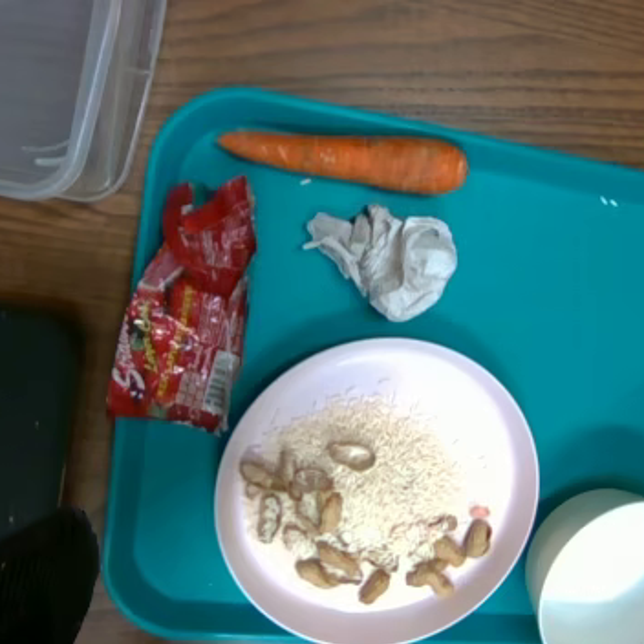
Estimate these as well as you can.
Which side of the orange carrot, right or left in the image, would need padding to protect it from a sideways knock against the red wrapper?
Left
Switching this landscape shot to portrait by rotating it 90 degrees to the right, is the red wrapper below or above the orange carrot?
Above
